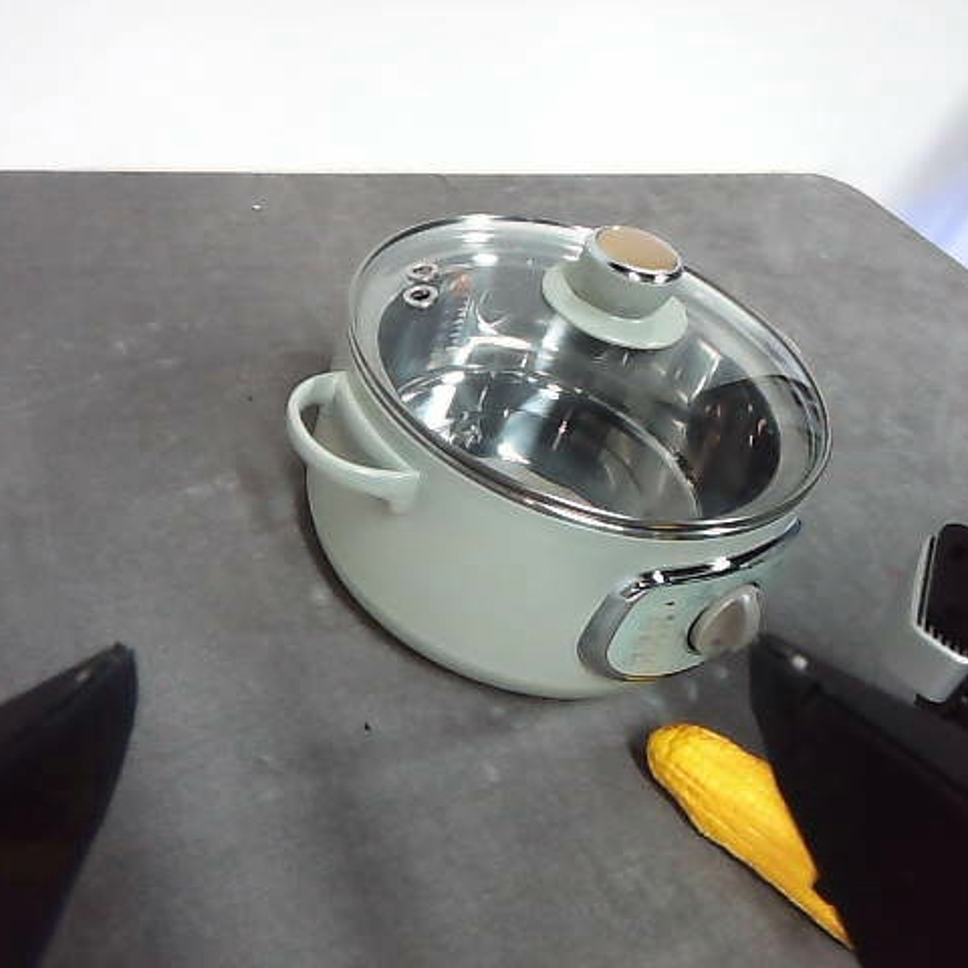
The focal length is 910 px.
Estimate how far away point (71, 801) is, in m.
0.11
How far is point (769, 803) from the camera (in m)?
0.39
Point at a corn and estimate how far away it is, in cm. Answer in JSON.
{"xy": [733, 797], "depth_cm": 39.9}
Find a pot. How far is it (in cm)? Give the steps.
Location: (470, 585)
Endpoints: (454, 672), (646, 232)
Size in the image = sqrt((646 - 454)^2 + (672 - 232)^2) = 480 px
Real size ≈ 22.1 cm
Distance = focal length * real size / size in the image = 910 * 22.1 / 480 = 41.9 cm
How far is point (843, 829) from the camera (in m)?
0.11
